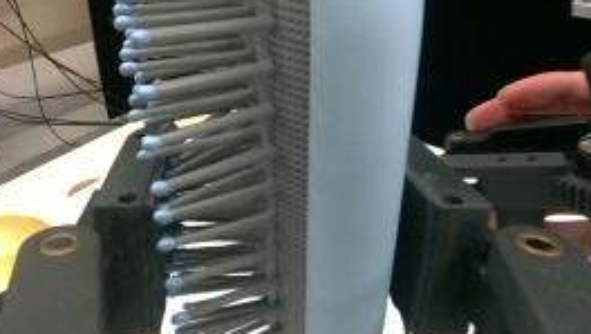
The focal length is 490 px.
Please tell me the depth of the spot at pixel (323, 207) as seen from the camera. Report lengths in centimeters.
7.1 centimeters

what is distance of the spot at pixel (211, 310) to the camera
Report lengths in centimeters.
8.2 centimeters

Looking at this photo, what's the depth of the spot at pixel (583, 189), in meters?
0.188 meters

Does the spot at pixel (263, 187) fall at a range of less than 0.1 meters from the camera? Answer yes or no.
yes

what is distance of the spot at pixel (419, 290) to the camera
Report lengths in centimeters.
8.5 centimeters

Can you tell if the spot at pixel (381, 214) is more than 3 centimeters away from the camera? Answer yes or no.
yes

